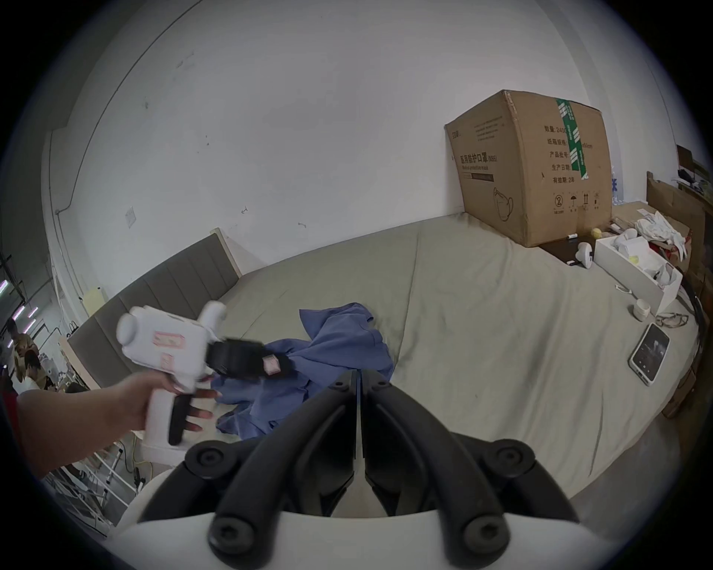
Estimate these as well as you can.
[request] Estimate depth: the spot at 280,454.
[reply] Roughly 4.6 cm.
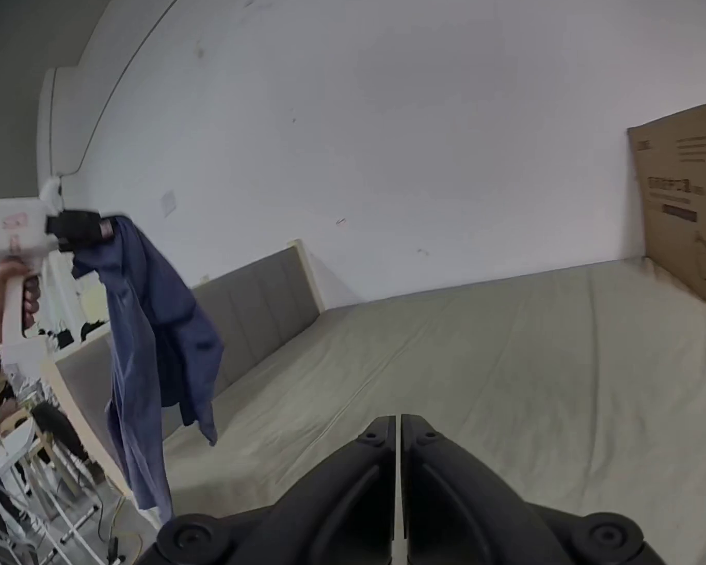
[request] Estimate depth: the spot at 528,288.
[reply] Roughly 87.3 cm.
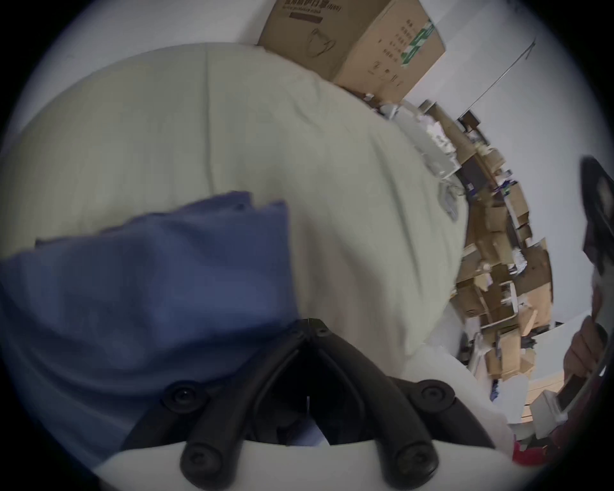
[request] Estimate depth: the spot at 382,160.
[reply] Roughly 25.9 cm.
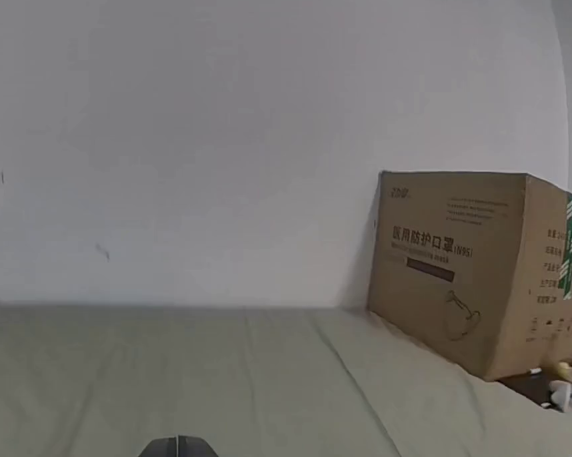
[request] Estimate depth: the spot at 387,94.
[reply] Roughly 134.1 cm.
